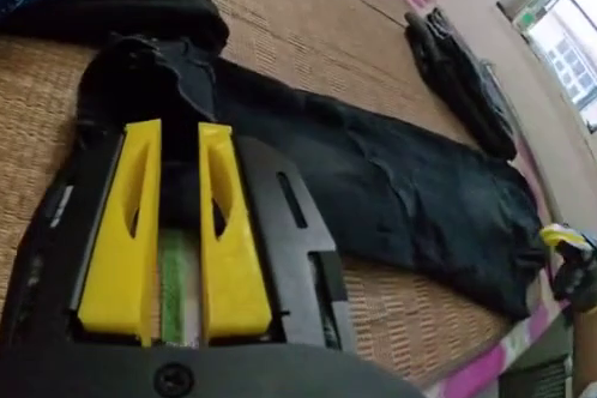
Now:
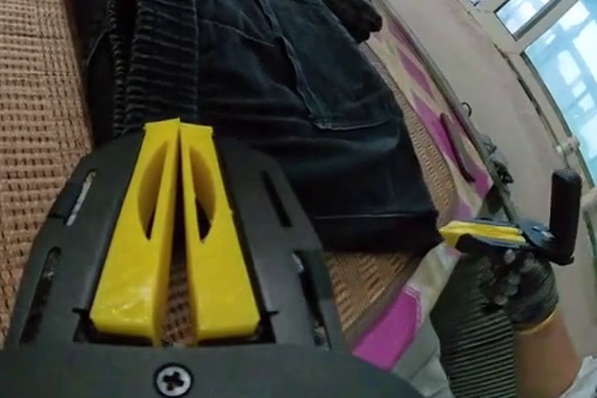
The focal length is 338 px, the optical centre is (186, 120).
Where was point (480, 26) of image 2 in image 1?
[591, 155]
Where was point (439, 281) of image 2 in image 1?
[517, 350]
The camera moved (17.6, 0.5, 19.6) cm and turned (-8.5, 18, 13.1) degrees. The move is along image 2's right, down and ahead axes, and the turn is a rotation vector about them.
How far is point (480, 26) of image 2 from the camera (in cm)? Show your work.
In image 1: (591, 155)
Lens distortion: too large to triangulate
Estimated depth ≈ 81.1 cm
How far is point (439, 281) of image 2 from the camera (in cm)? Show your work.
In image 1: (517, 350)
Lens distortion: too large to triangulate
Estimated depth ≈ 30.4 cm
